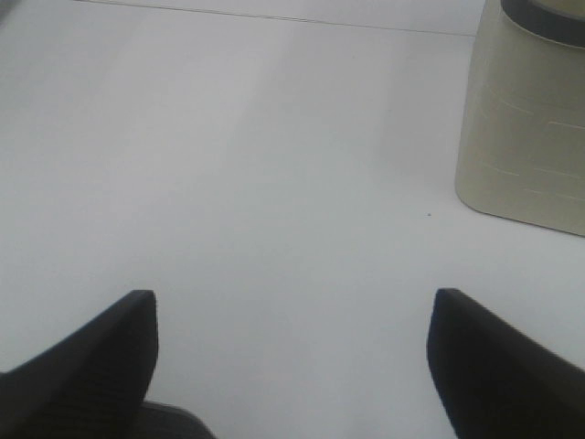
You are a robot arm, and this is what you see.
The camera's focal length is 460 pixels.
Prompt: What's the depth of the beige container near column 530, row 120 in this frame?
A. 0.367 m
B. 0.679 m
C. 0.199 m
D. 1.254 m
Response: A

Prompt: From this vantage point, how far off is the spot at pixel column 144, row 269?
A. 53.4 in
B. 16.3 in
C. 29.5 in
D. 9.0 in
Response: B

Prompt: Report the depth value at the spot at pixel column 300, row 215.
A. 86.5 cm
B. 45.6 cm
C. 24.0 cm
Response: B

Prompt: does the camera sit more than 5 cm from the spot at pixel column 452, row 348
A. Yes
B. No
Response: A

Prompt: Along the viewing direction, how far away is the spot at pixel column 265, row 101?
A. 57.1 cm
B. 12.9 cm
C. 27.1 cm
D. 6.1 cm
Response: A

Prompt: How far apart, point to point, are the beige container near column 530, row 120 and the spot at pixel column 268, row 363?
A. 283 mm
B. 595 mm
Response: A

